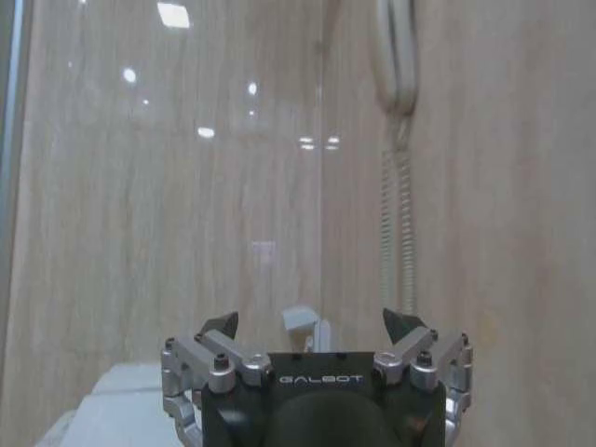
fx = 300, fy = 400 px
Point (95, 315) sits 84 cm from the camera.
From where the picture was taken, point (318, 43) is about 99 cm away.
The camera's distance to point (281, 27) comes out to 98 cm.
The range from the camera to point (125, 124) is 88 cm.
Point (164, 112) appears at a camera distance of 90 cm.
